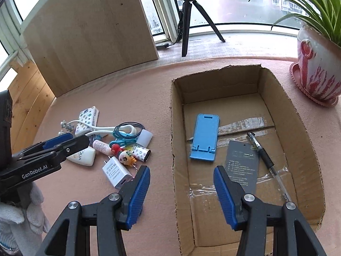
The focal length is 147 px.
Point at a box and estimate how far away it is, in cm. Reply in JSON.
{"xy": [178, 156], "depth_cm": 18.0}
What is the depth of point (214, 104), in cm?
26.1
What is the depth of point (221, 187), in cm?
9.1
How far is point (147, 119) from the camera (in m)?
0.29
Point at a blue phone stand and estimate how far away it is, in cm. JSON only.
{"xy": [204, 139], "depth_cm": 22.2}
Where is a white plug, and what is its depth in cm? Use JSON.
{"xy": [116, 173], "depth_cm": 21.6}
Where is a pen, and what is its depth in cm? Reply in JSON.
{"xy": [268, 161], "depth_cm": 17.8}
